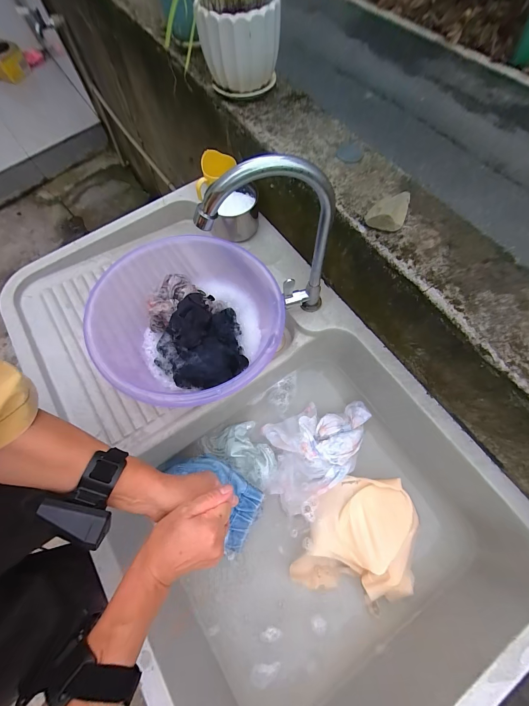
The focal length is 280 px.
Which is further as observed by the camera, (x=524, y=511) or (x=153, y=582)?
(x=524, y=511)

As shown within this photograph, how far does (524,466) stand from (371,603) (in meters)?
0.351

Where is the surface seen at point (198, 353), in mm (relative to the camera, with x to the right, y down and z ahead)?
(-104, 0, 442)

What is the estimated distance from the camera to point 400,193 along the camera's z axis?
0.415 m

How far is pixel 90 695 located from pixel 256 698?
364mm

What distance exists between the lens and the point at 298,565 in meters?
0.536

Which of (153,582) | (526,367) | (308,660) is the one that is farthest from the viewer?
(308,660)

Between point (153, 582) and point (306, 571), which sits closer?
point (153, 582)

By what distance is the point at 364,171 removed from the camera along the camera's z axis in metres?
0.450

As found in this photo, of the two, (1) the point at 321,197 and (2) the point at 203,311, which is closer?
(1) the point at 321,197

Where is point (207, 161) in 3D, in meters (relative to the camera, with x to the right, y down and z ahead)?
(-0.119, -0.402, 0.592)

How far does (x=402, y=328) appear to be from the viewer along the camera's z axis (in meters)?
0.445

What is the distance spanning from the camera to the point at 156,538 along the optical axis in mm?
303

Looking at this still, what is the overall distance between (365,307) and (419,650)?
1.810 feet

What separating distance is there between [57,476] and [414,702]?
58.2cm

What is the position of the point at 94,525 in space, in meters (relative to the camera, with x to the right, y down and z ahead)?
(-0.172, 0.174, 0.285)

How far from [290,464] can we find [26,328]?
59.2cm

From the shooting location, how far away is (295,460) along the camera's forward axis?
22.74 inches

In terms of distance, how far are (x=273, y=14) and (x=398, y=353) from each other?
55.4 cm

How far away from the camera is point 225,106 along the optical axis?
0.506m

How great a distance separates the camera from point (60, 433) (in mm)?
304

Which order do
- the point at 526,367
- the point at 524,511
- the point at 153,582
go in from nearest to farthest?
the point at 153,582, the point at 526,367, the point at 524,511

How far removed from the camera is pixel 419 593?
505 millimetres
